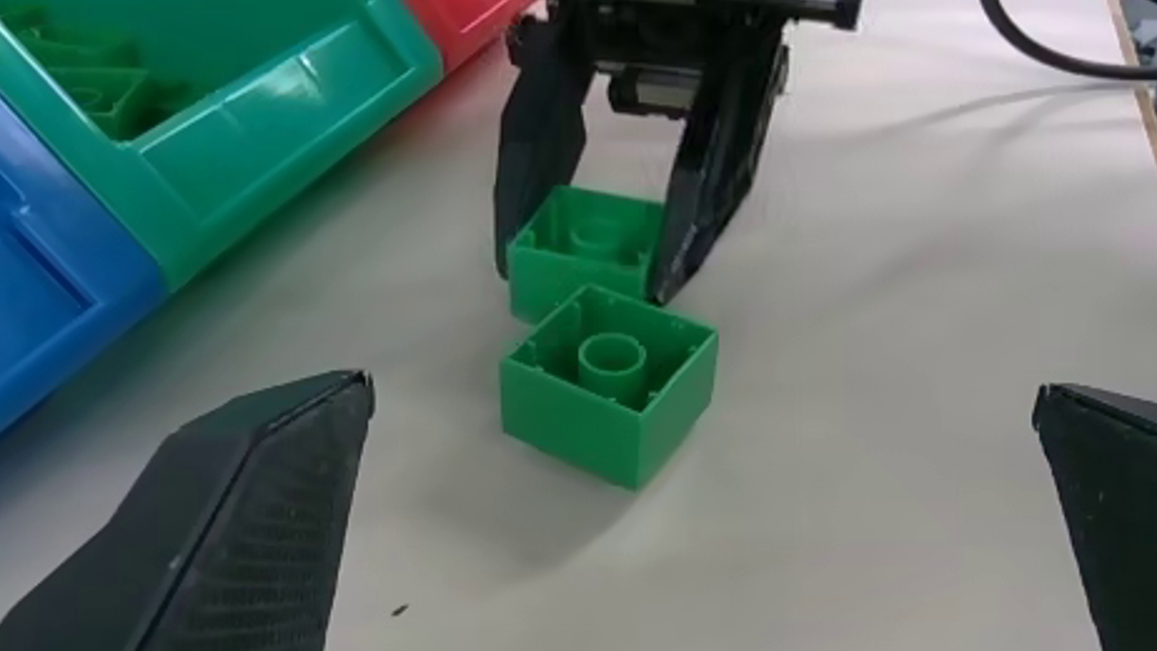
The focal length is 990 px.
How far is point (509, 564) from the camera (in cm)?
17.7
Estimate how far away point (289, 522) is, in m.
0.079
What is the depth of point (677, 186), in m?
0.223
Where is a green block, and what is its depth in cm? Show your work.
Location: (607, 384)
Edges: (521, 343), (695, 419)
Apparent size = sqrt((695 - 521)^2 + (419 - 343)^2) = 190 px
True size ≈ 3.8 cm
Distance = focal length * true size / apparent size = 990 * 3.8 / 190 = 19.8 cm
